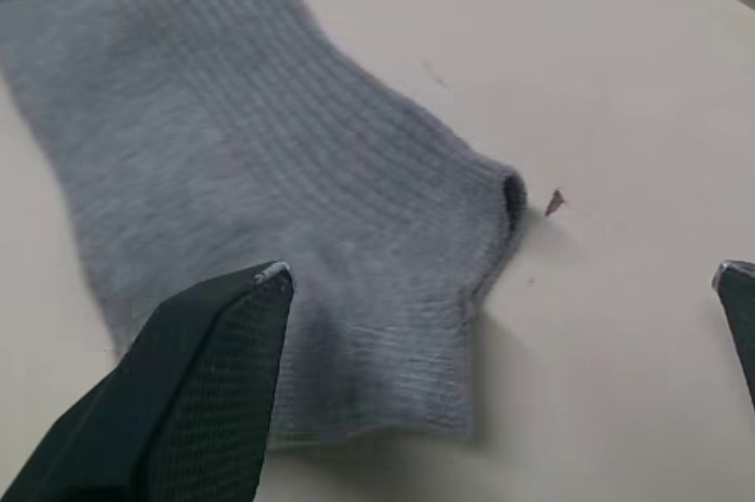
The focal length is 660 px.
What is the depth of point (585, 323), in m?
0.120
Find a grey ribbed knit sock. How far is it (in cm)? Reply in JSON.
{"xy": [213, 141], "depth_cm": 15.0}
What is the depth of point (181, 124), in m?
0.154
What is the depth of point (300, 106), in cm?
15.1
